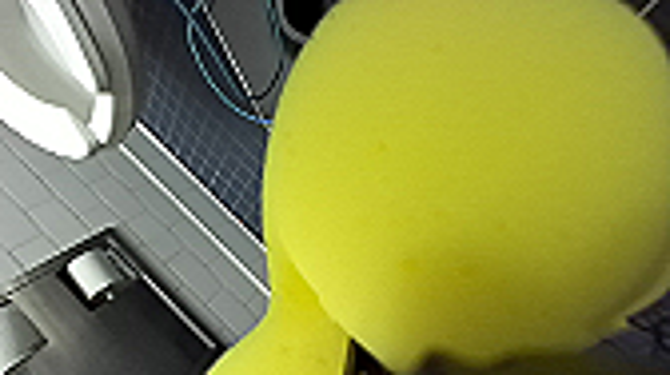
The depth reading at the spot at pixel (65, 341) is 75.3 centimetres.
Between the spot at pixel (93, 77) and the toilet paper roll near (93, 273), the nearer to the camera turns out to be the spot at pixel (93, 77).
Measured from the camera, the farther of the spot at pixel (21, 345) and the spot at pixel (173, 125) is the spot at pixel (173, 125).
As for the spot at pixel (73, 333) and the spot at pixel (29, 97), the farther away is the spot at pixel (73, 333).
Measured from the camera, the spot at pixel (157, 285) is 87.6 centimetres away.
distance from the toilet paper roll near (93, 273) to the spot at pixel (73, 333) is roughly 13.1 centimetres
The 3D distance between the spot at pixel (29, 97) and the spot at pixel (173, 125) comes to 42.2 centimetres.
